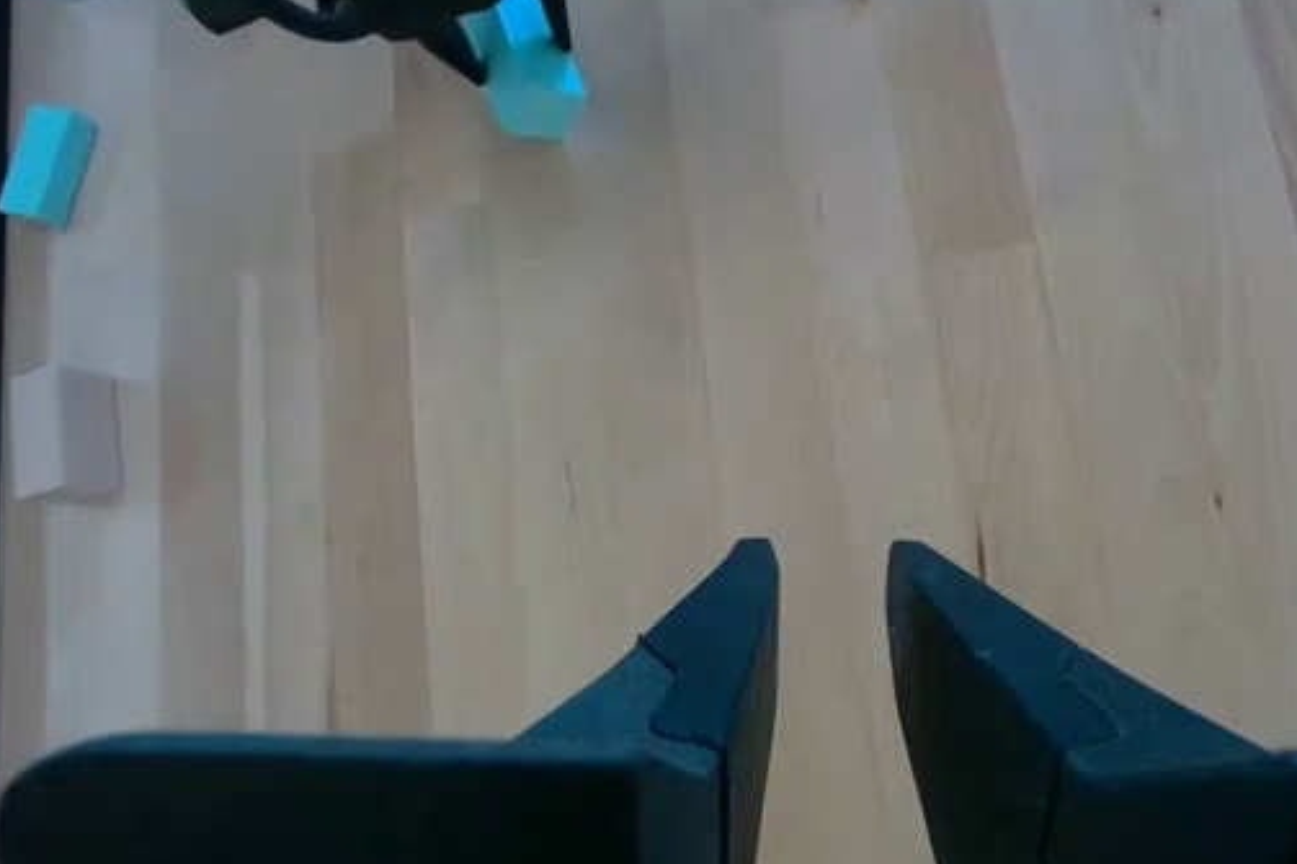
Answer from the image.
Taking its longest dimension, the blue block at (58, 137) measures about 6.0 centimetres.
